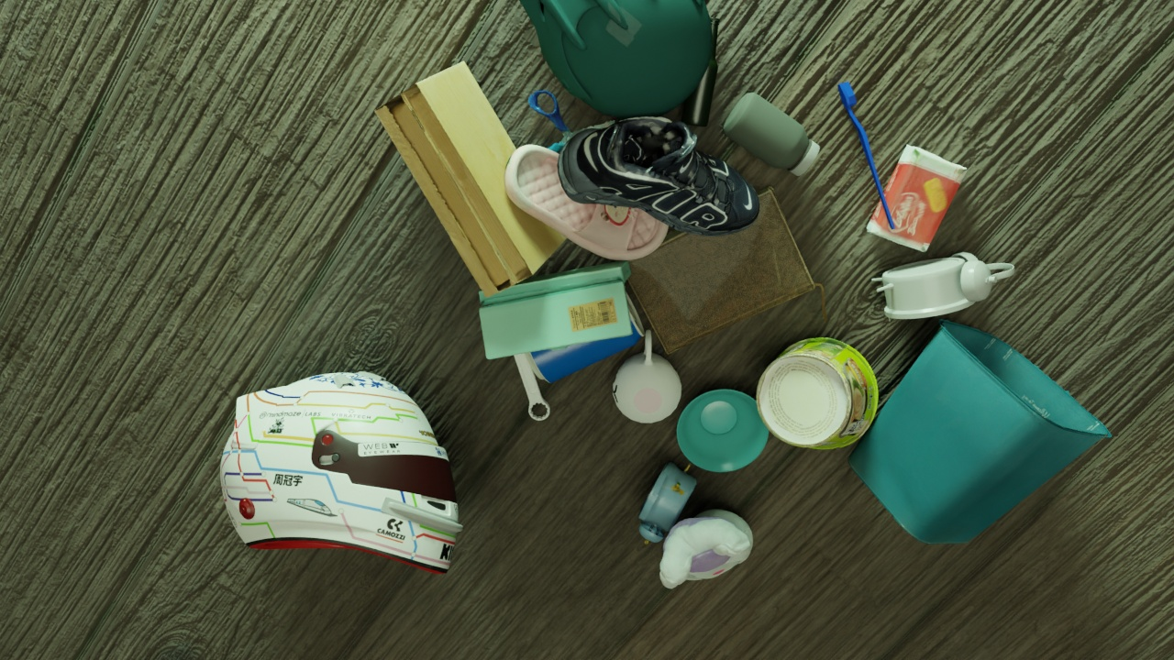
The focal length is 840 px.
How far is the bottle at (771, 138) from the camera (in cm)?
100.6
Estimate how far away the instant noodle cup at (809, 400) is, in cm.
106.4
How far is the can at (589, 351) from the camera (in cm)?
108.8
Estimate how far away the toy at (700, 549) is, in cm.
113.5
